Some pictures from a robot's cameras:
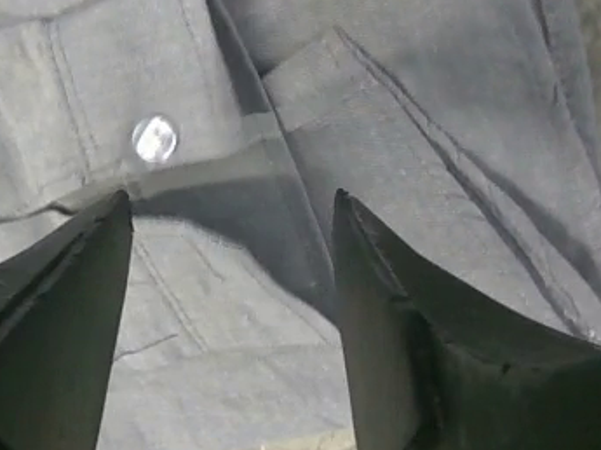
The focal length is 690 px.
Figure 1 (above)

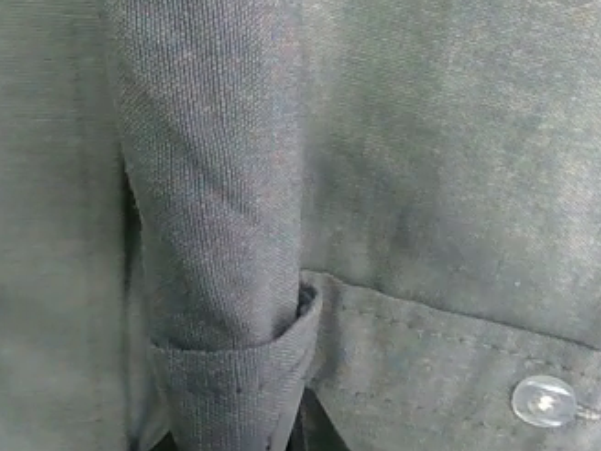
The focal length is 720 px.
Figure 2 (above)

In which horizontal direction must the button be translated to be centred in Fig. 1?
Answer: Right.
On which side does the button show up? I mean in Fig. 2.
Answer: Right.
